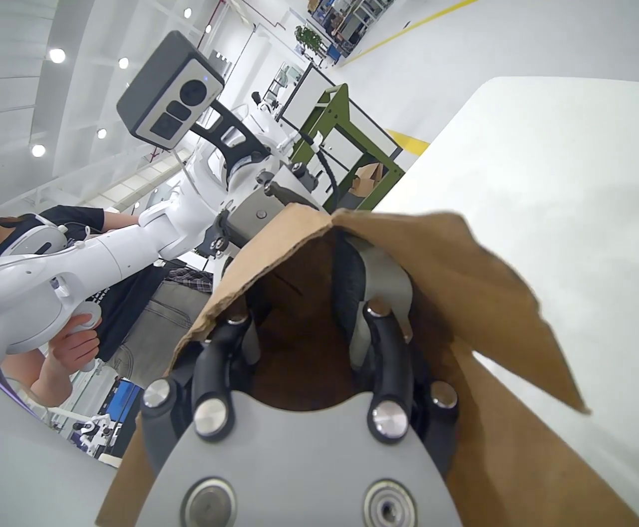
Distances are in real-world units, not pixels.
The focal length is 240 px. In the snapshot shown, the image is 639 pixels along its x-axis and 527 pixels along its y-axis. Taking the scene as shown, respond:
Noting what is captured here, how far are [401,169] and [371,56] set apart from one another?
9.399 feet

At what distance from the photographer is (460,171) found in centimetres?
37.6

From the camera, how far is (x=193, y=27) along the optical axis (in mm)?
4120

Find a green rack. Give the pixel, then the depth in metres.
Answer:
[349, 125], 0.690 metres

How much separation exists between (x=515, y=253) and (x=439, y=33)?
7.563ft

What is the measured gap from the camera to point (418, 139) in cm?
140.2

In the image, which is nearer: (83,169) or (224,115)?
(224,115)

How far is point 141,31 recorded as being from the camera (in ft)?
11.13

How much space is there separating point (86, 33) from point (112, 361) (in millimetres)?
4650

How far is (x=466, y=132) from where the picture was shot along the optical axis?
395 millimetres

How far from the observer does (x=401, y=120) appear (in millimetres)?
1649

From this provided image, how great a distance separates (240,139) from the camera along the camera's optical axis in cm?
22.3

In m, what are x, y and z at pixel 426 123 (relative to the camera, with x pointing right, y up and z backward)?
(0.660, 0.776, -1.403)

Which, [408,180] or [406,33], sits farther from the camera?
[406,33]

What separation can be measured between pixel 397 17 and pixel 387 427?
151.00 inches

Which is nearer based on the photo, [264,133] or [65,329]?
[264,133]

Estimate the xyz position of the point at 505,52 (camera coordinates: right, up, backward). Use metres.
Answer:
(0.950, 1.002, -1.085)

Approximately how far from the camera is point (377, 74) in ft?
7.76
